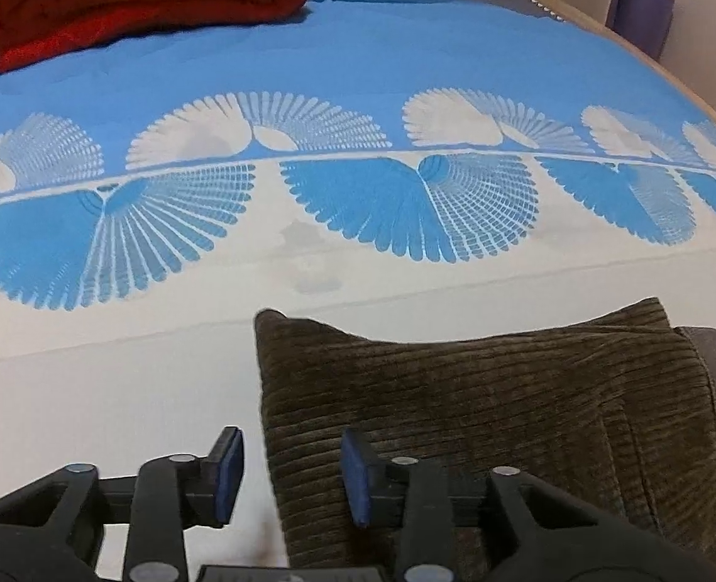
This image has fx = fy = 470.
The surface at <229, 4> and the surface at <622, 375>: which is further from the camera?
=> the surface at <229, 4>
How far away does the surface at <418, 415> sit from the point where this was shot?
=> 20.8 cm
How far back from the lens is the surface at <509, 267>?
=> 38.9 cm
What is the Euclidean distance between the surface at <509, 267> and the surface at <622, 375>?
=> 17.3 cm
How far off is the surface at <527, 271> from whoever took this picture?
=> 38.9 cm
What's the depth to the surface at <11, 124>?
=> 45.8 cm
